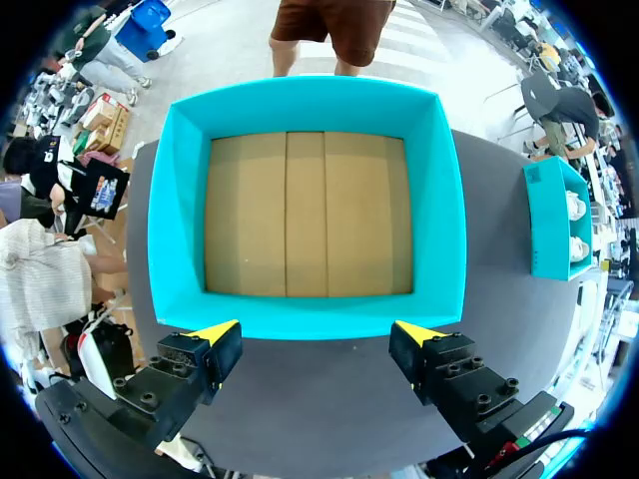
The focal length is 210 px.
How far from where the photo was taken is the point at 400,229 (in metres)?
0.332

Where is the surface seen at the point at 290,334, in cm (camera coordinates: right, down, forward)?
(-2.7, 9.0, 19.6)

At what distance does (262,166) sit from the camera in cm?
32.8

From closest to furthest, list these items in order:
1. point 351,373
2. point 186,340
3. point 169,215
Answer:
point 186,340 < point 169,215 < point 351,373

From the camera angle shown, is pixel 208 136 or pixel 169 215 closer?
pixel 169 215

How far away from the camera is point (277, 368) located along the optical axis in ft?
1.103

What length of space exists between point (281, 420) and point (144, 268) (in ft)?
1.438

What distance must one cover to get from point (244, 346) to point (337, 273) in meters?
0.216

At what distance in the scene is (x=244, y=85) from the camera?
19.5cm

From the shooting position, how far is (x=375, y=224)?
1.087 ft

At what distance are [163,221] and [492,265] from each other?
1.961 feet

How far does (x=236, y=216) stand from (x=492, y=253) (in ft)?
1.698

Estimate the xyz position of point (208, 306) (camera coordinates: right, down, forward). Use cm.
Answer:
(-15.4, 8.8, 26.1)

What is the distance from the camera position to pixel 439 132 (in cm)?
21.3

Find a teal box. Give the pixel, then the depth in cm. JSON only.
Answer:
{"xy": [181, 230], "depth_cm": 26.1}

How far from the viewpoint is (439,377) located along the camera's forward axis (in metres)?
0.054

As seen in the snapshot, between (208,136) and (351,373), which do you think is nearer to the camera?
(208,136)

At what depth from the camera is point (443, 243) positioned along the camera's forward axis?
0.239 metres
